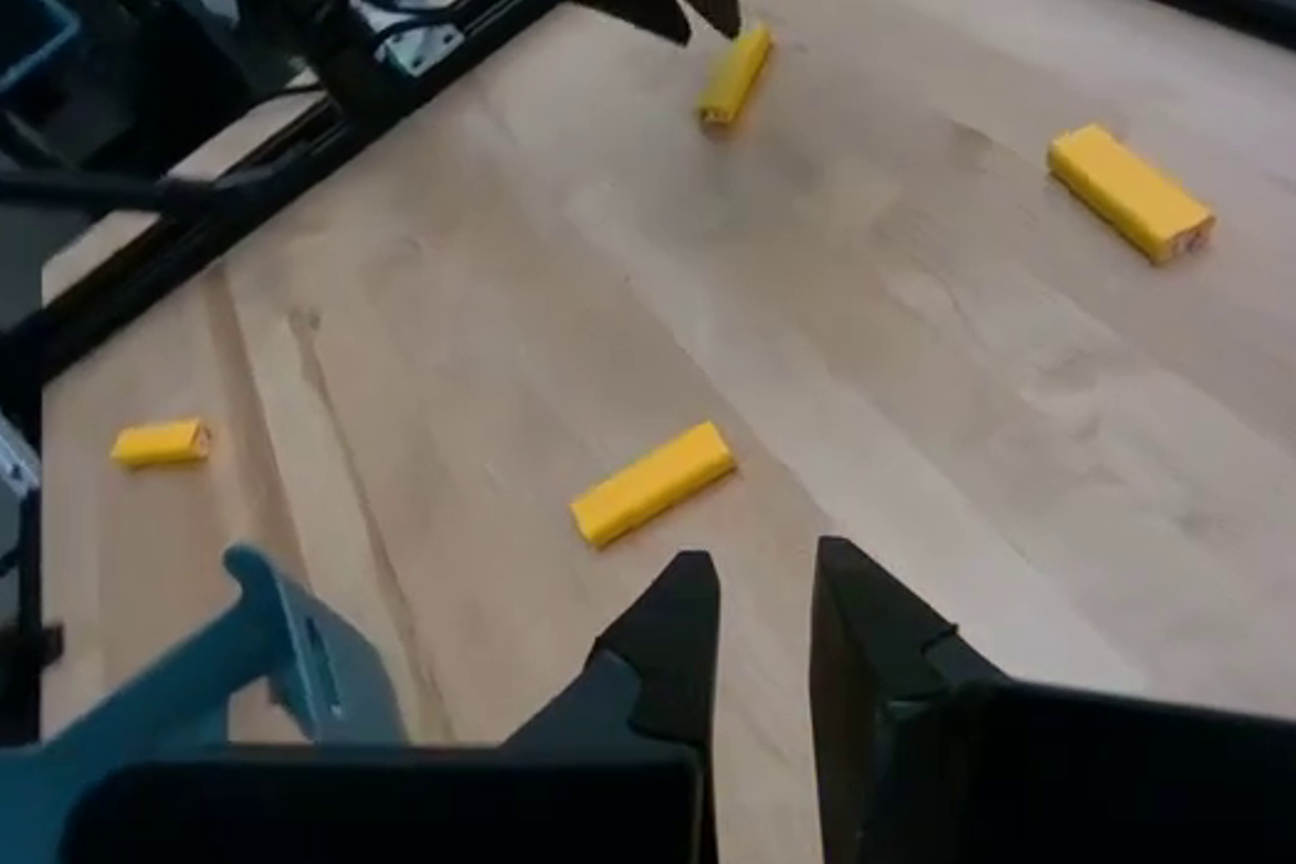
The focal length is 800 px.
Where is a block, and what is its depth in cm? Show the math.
Pixel: (687, 462)
Opposite edges: (577, 528), (724, 442)
Apparent size = sqrt((724 - 577)^2 + (528 - 442)^2) = 170 px
Actual size ≈ 7.6 cm
Depth = focal length * actual size / apparent size = 800 * 7.6 / 170 = 35.8 cm
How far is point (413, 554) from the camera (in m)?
0.409
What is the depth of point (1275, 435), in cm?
28.6
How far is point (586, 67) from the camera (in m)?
0.573
